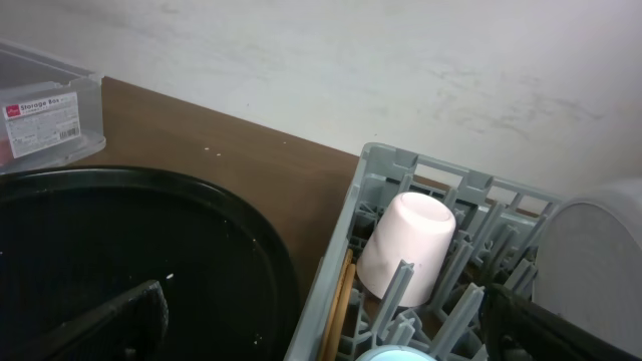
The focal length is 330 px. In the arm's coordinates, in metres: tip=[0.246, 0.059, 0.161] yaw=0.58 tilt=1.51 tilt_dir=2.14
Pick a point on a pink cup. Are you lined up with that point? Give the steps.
Pink cup: at (411, 237)
Where the gripper would land if lowered straight down: below the image
Offset right in the image ≈ 0.092 m
Offset up in the image ≈ 0.148 m
Image right, in the arm's axes = (cos(yaw), sin(yaw)) = (cos(0.58), sin(0.58)) = (0.836, 0.548)
Image up, in the arm's axes = (-sin(yaw), cos(yaw)) = (-0.548, 0.836)
Move = offset right × image right + offset up × image up = 0.092 × (0.836, 0.548) + 0.148 × (-0.548, 0.836) = (-0.004, 0.174) m
New position = tip + move = (0.246, 0.059) + (-0.004, 0.174) = (0.242, 0.233) m
Distance to move = √((-0.004)² + 0.174²) = 0.174 m
Lined up (within 0.02 m)? 0.174 ≥ 0.02, so no
